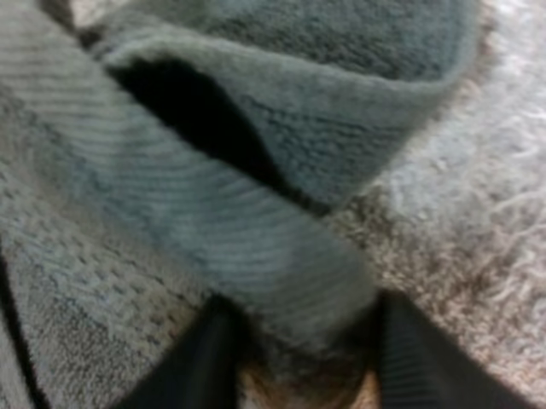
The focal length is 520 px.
> Give the depth of the surface at (19, 376) relative to the camera. Tell me briefly.
Depth: 0.159 meters.
> Could you estimate how far the surface at (365, 301) is from the camera? Tell me briefly.
Roughly 0.120 meters.
> What is the distance between the camera and the surface at (395, 132)? Tell me briefly.
About 0.114 meters from the camera.
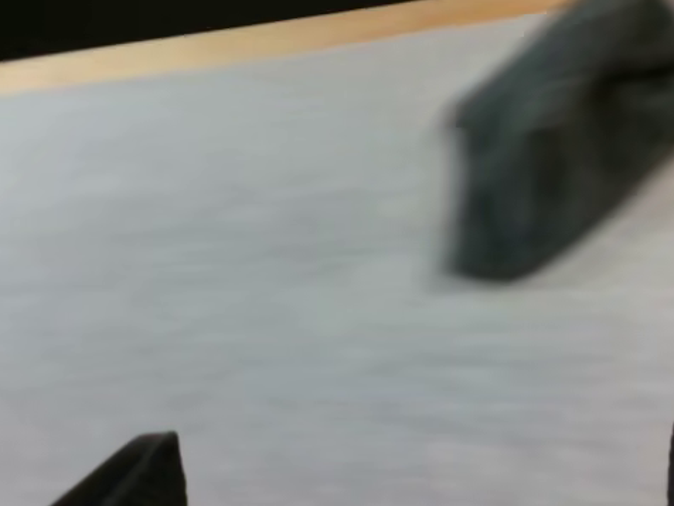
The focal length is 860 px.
> Give the depth of the surface at (143, 46) relative to the camera. Tell me briefly.
Depth: 0.735 meters.
> Could you estimate how far the surface at (276, 496) is from the camera? Tell me briefly.
Roughly 0.440 meters.
> What is the distance between the camera and the surface at (40, 353)? Tell me briefly.
About 0.559 meters from the camera.
